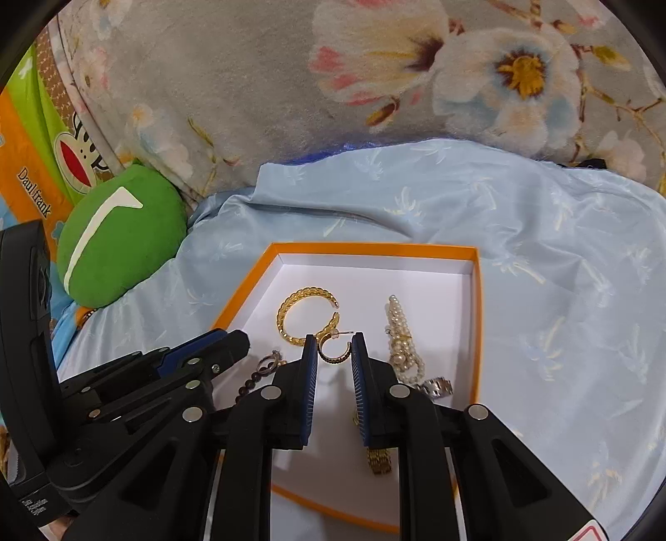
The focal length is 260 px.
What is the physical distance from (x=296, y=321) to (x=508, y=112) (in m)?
0.351

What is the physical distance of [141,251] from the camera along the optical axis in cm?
38.2

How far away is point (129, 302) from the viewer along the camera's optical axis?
0.341 metres

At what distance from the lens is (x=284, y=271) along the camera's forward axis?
0.280 m

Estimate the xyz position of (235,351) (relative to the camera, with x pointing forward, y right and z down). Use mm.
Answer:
(147, -61, 44)

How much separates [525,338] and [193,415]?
0.205m

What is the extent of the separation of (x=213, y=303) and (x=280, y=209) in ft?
0.501

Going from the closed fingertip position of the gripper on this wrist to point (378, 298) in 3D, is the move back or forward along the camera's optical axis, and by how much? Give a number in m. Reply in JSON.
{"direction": "forward", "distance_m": 0.091}

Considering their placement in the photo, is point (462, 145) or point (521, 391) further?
point (462, 145)

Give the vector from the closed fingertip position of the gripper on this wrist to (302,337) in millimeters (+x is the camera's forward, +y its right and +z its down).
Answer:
(84, -28, 12)

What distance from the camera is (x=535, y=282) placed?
0.573ft

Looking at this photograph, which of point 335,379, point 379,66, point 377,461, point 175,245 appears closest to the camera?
point 377,461

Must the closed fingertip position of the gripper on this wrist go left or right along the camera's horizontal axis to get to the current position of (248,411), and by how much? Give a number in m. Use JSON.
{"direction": "left", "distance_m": 0.027}

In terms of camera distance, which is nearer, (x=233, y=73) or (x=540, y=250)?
(x=540, y=250)

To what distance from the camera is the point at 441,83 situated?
221mm

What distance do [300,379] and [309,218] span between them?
253mm

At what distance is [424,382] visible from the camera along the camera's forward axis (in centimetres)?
14.4

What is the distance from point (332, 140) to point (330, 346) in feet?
0.940

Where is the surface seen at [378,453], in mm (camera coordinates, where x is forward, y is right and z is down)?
(123, 25, 100)

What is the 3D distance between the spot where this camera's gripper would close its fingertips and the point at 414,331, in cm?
8.4

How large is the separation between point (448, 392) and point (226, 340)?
0.462 feet

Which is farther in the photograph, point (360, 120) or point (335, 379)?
point (360, 120)

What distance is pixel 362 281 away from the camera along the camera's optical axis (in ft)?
0.779

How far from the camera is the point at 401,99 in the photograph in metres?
0.256

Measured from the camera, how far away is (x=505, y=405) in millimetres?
126

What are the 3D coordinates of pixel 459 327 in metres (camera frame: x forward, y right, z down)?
(0.177, 0.095, 0.036)

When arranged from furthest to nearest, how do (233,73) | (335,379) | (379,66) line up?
1. (233,73)
2. (379,66)
3. (335,379)
